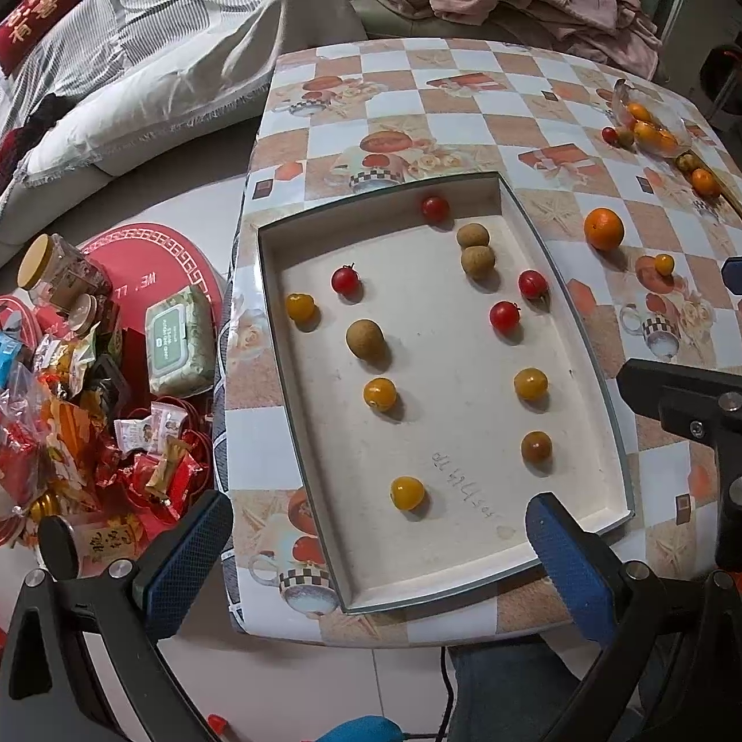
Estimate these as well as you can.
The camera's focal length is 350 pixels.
In the camera view, does sliding the brown round fruit at column 366, row 343 toward the red fruit at column 506, row 314 mean moving it left or right? right
After a left-right flip of the picture, where would the brown round fruit at column 366, row 343 sit relative to the red fruit at column 506, row 314: right or left? right
